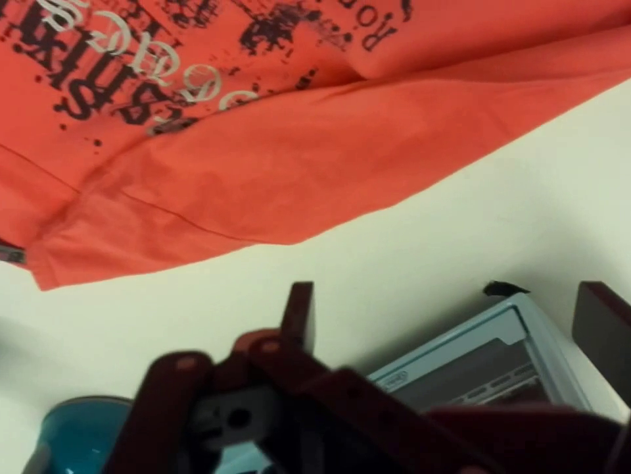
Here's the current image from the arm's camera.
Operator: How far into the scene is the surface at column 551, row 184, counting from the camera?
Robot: 359 mm.
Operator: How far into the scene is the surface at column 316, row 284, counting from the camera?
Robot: 417 mm.
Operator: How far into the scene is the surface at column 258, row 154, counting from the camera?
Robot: 318 mm.
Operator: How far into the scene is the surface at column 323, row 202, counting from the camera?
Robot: 333 mm.
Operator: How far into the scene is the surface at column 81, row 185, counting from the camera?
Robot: 339 mm.
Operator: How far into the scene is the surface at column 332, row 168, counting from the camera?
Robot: 323 mm.
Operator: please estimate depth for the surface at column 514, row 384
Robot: 418 mm.
